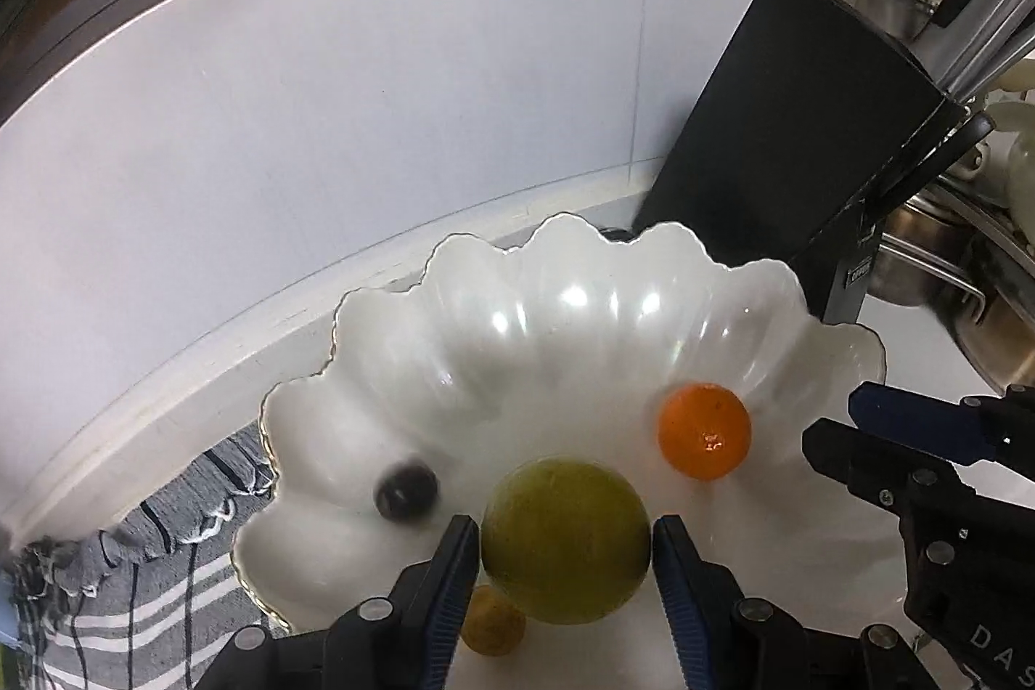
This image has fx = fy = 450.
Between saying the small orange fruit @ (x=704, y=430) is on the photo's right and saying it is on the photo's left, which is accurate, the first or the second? the first
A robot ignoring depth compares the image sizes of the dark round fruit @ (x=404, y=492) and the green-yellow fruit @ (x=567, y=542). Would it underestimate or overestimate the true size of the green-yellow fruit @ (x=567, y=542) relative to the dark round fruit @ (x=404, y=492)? overestimate
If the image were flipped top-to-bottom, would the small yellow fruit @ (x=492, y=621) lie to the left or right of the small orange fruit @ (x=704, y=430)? left
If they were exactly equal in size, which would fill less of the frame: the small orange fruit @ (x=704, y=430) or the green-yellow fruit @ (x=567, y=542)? the small orange fruit
